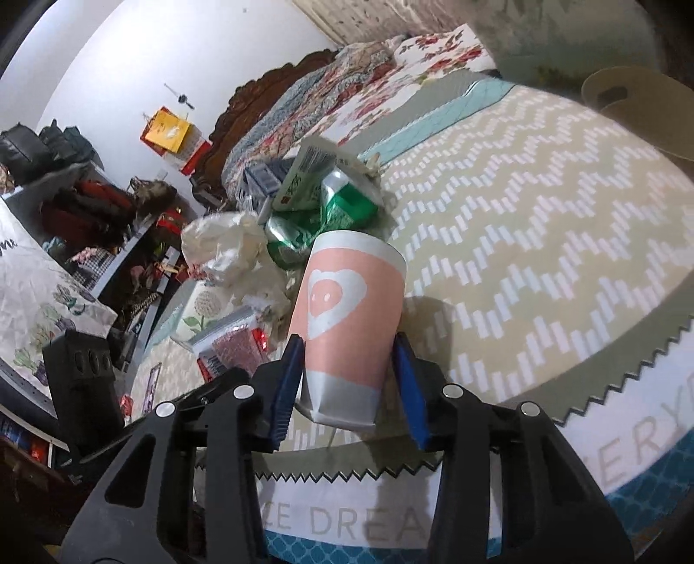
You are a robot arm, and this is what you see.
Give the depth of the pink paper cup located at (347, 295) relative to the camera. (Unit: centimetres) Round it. 11 centimetres
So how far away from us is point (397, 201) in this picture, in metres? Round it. 0.23 metres
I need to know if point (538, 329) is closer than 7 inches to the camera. yes
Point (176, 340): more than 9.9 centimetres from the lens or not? yes
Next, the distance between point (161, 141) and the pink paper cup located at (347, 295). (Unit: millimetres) 2608 millimetres
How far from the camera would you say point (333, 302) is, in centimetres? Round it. 11 centimetres
